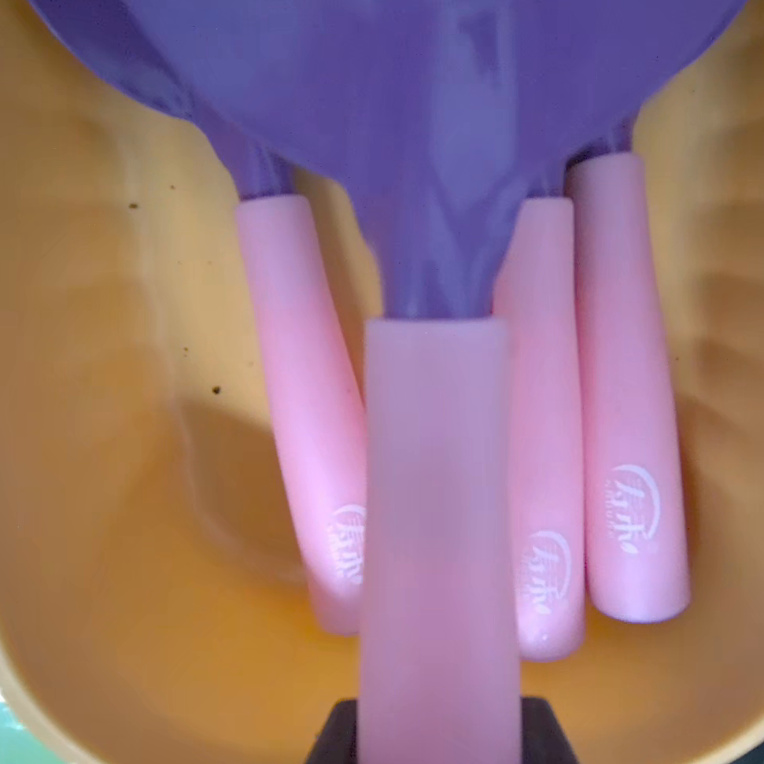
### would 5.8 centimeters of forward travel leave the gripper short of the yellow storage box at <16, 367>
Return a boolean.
false

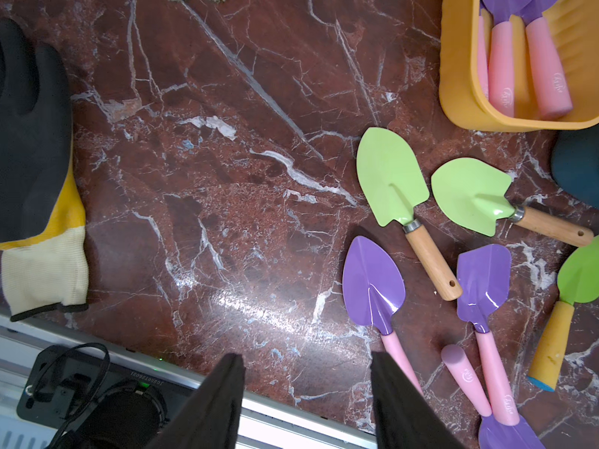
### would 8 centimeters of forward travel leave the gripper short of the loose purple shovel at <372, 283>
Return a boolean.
true

